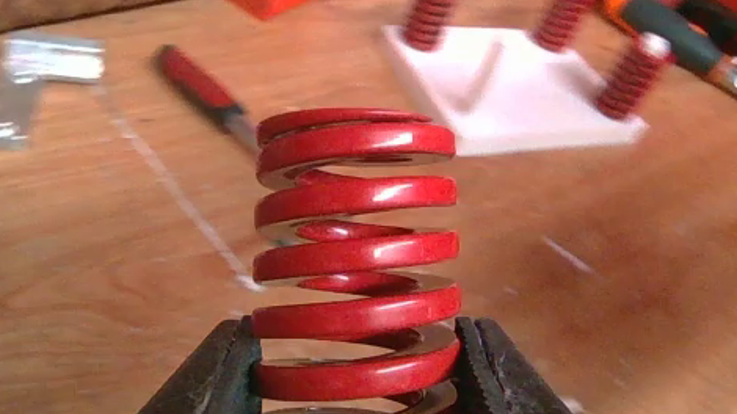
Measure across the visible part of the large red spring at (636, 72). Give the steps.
Real span ≈ 6.1 cm
Endpoints: (608, 117), (659, 38)
Span in pixels = √((659 - 608)² + (117 - 38)²) = 94 px
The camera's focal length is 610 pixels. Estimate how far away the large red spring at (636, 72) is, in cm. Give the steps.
Distance = focal length · real span / span in pixels = 610 · 6.1 / 94 = 39.6 cm
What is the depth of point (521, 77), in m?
0.433
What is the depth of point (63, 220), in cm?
26.5
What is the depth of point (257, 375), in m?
0.081
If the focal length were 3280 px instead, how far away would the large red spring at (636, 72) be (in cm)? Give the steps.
Distance = focal length · real span / span in pixels = 3280 · 6.1 / 94 = 212.9 cm
